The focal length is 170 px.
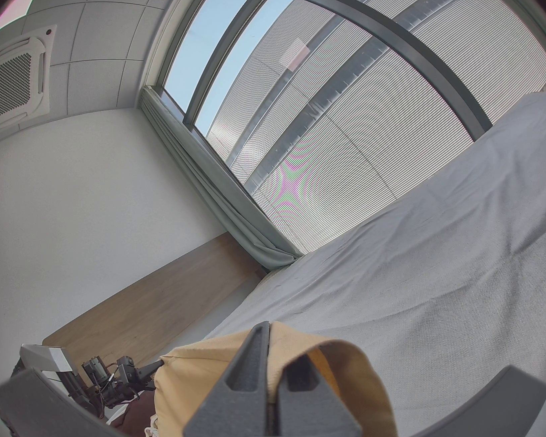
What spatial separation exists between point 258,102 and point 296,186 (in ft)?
2.147

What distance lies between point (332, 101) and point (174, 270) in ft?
4.447

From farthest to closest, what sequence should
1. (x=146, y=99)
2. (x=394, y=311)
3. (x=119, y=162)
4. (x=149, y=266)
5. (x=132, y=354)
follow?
(x=146, y=99) > (x=119, y=162) > (x=149, y=266) > (x=132, y=354) > (x=394, y=311)

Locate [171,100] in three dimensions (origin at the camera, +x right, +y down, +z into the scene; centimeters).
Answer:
(-111.4, -133.5, 154.5)

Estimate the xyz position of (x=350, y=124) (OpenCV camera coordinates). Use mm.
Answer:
(419, -510, 833)

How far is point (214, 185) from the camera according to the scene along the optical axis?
4.121 ft

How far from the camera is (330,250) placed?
80.0 cm

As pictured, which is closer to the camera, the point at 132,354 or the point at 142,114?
the point at 132,354

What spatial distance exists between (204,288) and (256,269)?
43.7 centimetres

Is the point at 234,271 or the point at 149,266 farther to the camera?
the point at 234,271

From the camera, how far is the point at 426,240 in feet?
0.988

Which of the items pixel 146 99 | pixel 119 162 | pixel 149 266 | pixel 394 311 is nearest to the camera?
pixel 394 311

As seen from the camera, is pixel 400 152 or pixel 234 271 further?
pixel 234 271

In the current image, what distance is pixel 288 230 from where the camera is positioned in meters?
1.224

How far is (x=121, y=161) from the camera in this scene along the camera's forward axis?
1120mm

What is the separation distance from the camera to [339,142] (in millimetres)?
891

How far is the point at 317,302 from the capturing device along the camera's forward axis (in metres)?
0.421

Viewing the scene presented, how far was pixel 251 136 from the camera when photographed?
1198mm

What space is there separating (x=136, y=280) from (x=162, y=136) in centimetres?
134.4

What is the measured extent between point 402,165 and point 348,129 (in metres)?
0.341

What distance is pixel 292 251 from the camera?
1.161 m

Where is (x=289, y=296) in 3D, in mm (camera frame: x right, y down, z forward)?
(63, 287, 602)

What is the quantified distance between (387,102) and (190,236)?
1460 millimetres
